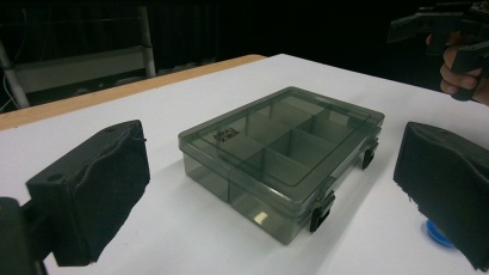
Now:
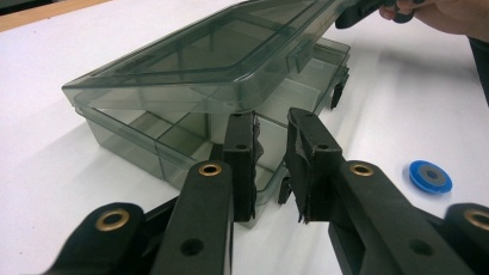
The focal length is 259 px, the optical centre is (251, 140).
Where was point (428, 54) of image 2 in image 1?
[466, 132]
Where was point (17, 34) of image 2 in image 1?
[139, 97]
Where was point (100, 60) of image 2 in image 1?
[189, 118]
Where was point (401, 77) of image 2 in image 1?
hidden
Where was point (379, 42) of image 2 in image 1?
[417, 119]
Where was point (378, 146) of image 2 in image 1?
[402, 203]
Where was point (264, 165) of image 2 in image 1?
hidden
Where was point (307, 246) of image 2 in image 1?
[328, 266]
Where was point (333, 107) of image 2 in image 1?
[364, 167]
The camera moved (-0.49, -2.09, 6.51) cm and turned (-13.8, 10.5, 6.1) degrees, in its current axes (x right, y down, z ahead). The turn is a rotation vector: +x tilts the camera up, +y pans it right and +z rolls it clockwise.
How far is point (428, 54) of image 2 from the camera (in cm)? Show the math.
Same point in image 1: (466, 132)
Lens distortion: small
With the camera's turn undone = (466, 132) rotated by (13.8, -10.5, -6.1) degrees = (398, 54)
Shift in x = 398 - 428 = -30 px
Pixels from centre = 398 - 251 = 147 px
Depth = (focal length × move right - pixels from centre × move ahead) / shift = (259 × (-0.49) - 147 × 6.51) / (-30) = (-126.91 - 956.97) / (-30) = -1083.88 / (-30) = 36.1 cm
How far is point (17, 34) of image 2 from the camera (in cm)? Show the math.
Same point in image 1: (139, 97)
Lens distortion: small
With the camera's turn undone = (139, 97) rotated by (13.8, -10.5, -6.1) degrees = (57, 38)
Shift in x = 57 - 17 = 40 px
Pixels from centre = 57 - 251 = -194 px
Depth = (focal length × move right - pixels from centre × move ahead) / shift = (259 × (-0.49) - (-194) × 6.51) / 40 = (-126.91 - (-1262.94)) / 40 = 1136.03 / 40 = 28.4 cm
